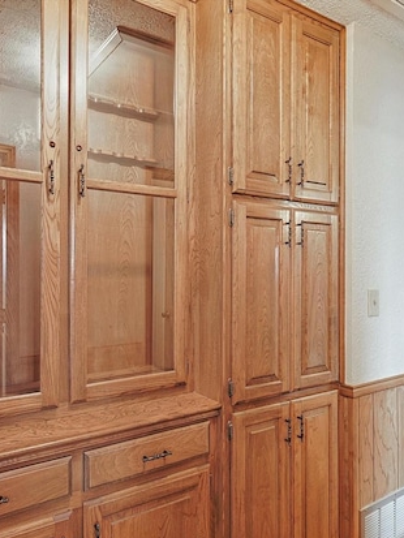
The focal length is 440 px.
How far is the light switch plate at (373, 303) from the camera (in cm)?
201.4
